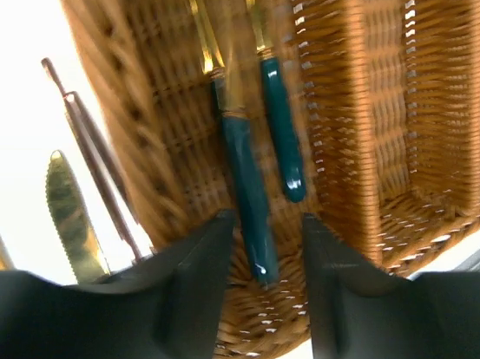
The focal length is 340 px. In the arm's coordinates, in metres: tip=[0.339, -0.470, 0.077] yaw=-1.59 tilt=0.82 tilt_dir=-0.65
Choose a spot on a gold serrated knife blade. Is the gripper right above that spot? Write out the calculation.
Gold serrated knife blade: pixel (69, 217)
Spot straight below the gripper: (224, 194)
Offset right in the picture: about -0.073 m
Offset up in the picture: about -0.003 m
Picture right, in the arm's axes = (cos(yaw), sin(yaw)) = (cos(-1.59), sin(-1.59)) = (-0.019, -1.000)
Picture up, in the arm's axes = (-sin(yaw), cos(yaw)) = (1.000, -0.019)
Move = offset right * picture right + offset up * picture up = -0.073 * (-0.019, -1.000) + (-0.003) * (1.000, -0.019) = (-0.002, 0.073) m
Target = tip + move = (0.339, -0.470) + (-0.002, 0.073) = (0.337, -0.397) m
Length of the move = sqrt((-0.002)^2 + 0.073^2) = 0.073 m
Lined up (within 0.02 m)? 0.073 >= 0.02, so no
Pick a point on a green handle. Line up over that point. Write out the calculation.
Green handle: pixel (252, 204)
Spot straight below the gripper: (224, 194)
Offset right in the picture: about 0.011 m
Offset up in the picture: about -0.005 m
Picture right, in the arm's axes = (cos(yaw), sin(yaw)) = (cos(-1.59), sin(-1.59)) = (-0.019, -1.000)
Picture up, in the arm's axes = (-sin(yaw), cos(yaw)) = (1.000, -0.019)
Move = offset right * picture right + offset up * picture up = 0.011 * (-0.019, -1.000) + (-0.005) * (1.000, -0.019) = (-0.005, -0.011) m
Target = tip + move = (0.339, -0.470) + (-0.005, -0.011) = (0.334, -0.481) m
Length of the move = sqrt((-0.005)^2 + (-0.011)^2) = 0.012 m
Lined up before moving (within 0.02 m)? 0.012 < 0.02, so yes
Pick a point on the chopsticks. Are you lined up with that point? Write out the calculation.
Chopsticks: pixel (95, 160)
Spot straight below the gripper: (224, 194)
Offset right in the picture: about -0.059 m
Offset up in the picture: about 0.023 m
Picture right, in the arm's axes = (cos(yaw), sin(yaw)) = (cos(-1.59), sin(-1.59)) = (-0.019, -1.000)
Picture up, in the arm's axes = (-sin(yaw), cos(yaw)) = (1.000, -0.019)
Move = offset right * picture right + offset up * picture up = -0.059 * (-0.019, -1.000) + 0.023 * (1.000, -0.019) = (0.024, 0.059) m
Target = tip + move = (0.339, -0.470) + (0.024, 0.059) = (0.363, -0.411) m
Length of the move = sqrt(0.024^2 + 0.059^2) = 0.064 m
Lined up (within 0.02 m)? 0.064 >= 0.02, so no
